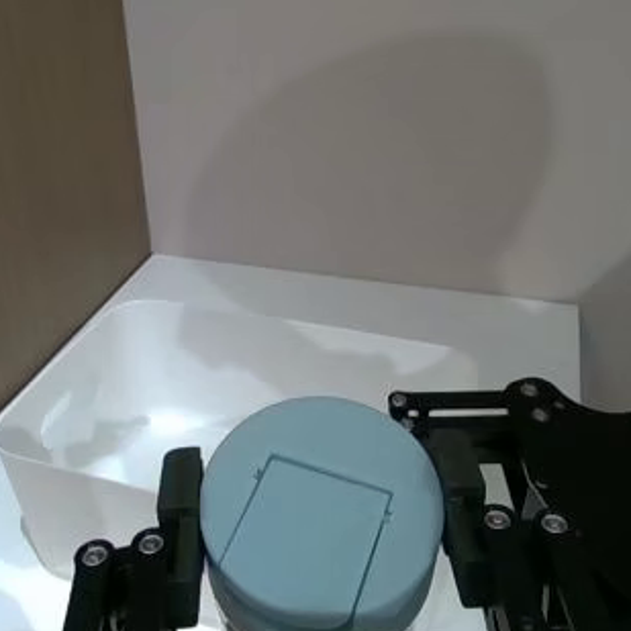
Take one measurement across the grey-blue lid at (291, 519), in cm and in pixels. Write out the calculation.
Physical size ≈ 4.9 cm
Endpoints: (202, 526), (442, 508)
Apparent size = √((442 - 202)² + (526 - 508)²) = 241 px
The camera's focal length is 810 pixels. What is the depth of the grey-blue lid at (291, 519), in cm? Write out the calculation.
Distance = focal length × physical size / apparent size = 810 × 4.9 / 241 = 16.5 cm
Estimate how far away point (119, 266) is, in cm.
92.4
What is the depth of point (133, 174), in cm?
93.3
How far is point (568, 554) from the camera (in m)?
0.15
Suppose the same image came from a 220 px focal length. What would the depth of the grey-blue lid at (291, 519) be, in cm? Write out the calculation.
Distance = focal length × physical size / apparent size = 220 × 4.9 / 241 = 4.5 cm
